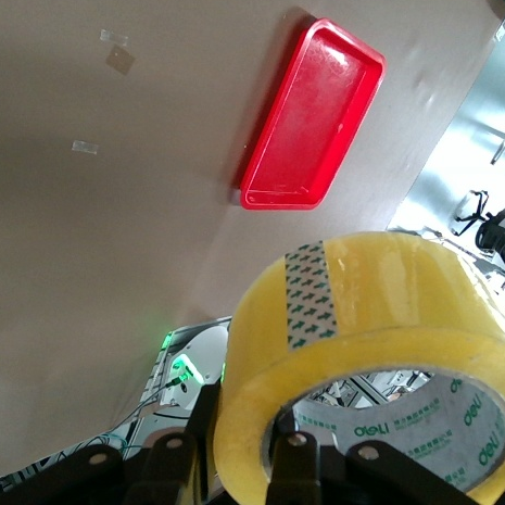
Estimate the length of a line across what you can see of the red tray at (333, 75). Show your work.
True size ~ 34.7 cm
Edge pixels: (267, 208), (352, 36)
Size in the image = sqrt((352 - 267)**2 + (208 - 36)**2) = 192 px
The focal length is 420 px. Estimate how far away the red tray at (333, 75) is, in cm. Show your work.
Depth = focal length * true size / size in the image = 420 * 34.7 / 192 = 75.9 cm
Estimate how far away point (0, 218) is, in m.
0.496
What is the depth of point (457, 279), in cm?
12.9
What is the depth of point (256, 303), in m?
0.143
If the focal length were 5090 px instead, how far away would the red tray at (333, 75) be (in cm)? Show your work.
Depth = focal length * true size / size in the image = 5090 * 34.7 / 192 = 919.9 cm
